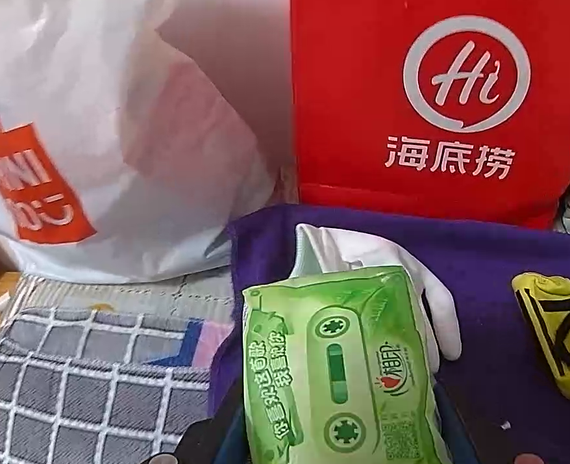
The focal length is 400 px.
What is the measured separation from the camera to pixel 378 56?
22.8 cm

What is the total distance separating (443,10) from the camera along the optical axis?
198 mm

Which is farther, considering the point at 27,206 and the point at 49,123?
the point at 27,206

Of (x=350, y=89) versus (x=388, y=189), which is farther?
(x=388, y=189)

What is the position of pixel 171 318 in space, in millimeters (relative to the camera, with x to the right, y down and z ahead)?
(-86, 62, 286)

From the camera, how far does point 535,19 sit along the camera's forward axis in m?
0.186

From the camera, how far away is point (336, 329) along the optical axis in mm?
104

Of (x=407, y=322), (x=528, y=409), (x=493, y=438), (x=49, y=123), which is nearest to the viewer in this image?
(x=493, y=438)

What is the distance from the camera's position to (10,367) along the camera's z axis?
25.4cm

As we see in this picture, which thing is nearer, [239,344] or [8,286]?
[239,344]

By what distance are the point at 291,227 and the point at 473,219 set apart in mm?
149

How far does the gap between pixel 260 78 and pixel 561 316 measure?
0.329 meters

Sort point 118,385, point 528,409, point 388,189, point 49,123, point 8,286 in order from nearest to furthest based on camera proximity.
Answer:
point 49,123, point 528,409, point 118,385, point 388,189, point 8,286

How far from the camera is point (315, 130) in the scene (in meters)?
0.277

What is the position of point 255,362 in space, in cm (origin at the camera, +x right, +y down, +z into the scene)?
(-0.9, 3.5, 10.4)

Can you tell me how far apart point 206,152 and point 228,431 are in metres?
0.196

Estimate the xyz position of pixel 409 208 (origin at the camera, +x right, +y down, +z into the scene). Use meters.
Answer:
(0.099, -0.020, 0.307)

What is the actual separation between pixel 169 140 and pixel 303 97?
0.313 ft

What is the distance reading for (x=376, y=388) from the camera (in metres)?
0.092

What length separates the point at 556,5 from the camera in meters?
0.175

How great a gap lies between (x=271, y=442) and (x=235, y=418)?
0.039ft

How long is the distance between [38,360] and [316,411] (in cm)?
27.1

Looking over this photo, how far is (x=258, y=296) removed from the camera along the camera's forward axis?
120 millimetres
